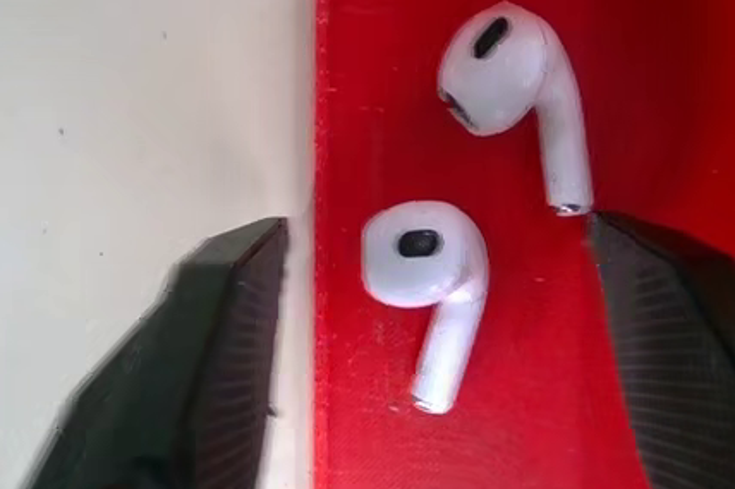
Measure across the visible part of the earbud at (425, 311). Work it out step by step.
Physical size ~ 3.4 cm
Endpoints: (425, 201), (425, 410)
Apparent size = 410 - 201 = 209 px
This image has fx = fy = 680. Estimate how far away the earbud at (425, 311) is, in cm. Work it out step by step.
Distance from the camera = focal length * physical size / apparent size = 680 * 3.4 / 209 = 11.1 cm
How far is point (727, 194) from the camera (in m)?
0.111
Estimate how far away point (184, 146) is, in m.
0.113
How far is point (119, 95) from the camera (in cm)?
11.4
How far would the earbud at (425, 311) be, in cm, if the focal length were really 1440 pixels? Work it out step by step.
Distance from the camera = focal length * physical size / apparent size = 1440 * 3.4 / 209 = 23.4 cm
